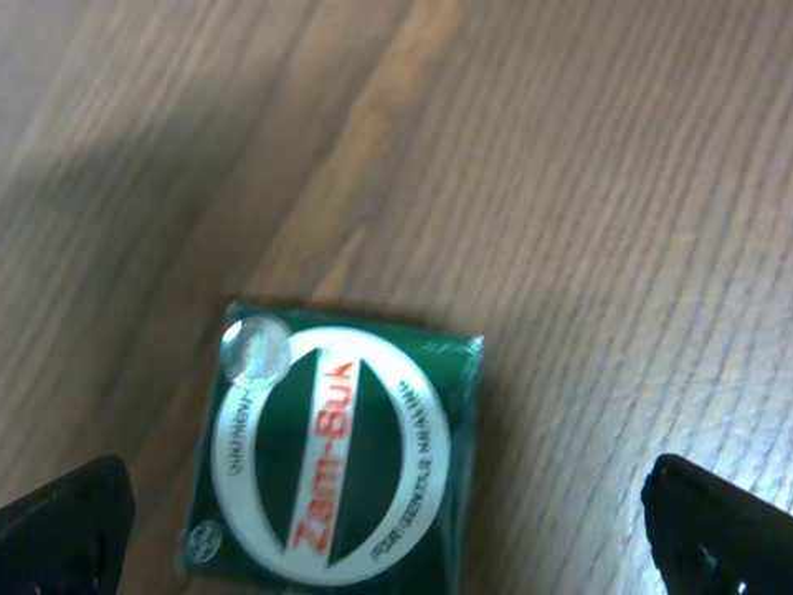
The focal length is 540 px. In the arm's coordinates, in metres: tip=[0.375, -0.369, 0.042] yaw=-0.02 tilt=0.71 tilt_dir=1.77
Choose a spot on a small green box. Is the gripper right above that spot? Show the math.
Small green box: pixel (336, 448)
Where the gripper would land: (397, 476)
Offset right in the image: about -0.014 m
Offset up in the image: about 0.006 m
Image right, in the arm's axes = (cos(yaw), sin(yaw)) = (cos(-0.02), sin(-0.02)) = (1.000, -0.020)
Image up, in the arm's axes = (-sin(yaw), cos(yaw)) = (0.020, 1.000)
Move = offset right * image right + offset up * image up = -0.014 * (1.000, -0.020) + 0.006 * (0.020, 1.000) = (-0.014, 0.006) m
Target = tip + move = (0.375, -0.369) + (-0.014, 0.006) = (0.361, -0.363) m
Distance to move = sqrt((-0.014)^2 + 0.006^2) = 0.015 m
Lined up (within 0.02 m)? 0.015 < 0.02, so yes
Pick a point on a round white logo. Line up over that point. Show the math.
Round white logo: pixel (351, 347)
Where the gripper would land: (397, 476)
Offset right in the image: about -0.012 m
Offset up in the image: about 0.029 m
Image right, in the arm's axes = (cos(yaw), sin(yaw)) = (cos(-0.02), sin(-0.02)) = (1.000, -0.020)
Image up, in the arm's axes = (-sin(yaw), cos(yaw)) = (0.020, 1.000)
Move = offset right * image right + offset up * image up = -0.012 * (1.000, -0.020) + 0.029 * (0.020, 1.000) = (-0.011, 0.029) m
Target = tip + move = (0.375, -0.369) + (-0.011, 0.029) = (0.364, -0.340) m
Distance to move = sqrt((-0.011)^2 + 0.029^2) = 0.031 m
Lined up to begin with (within 0.02 m)? 0.031 >= 0.02, so no
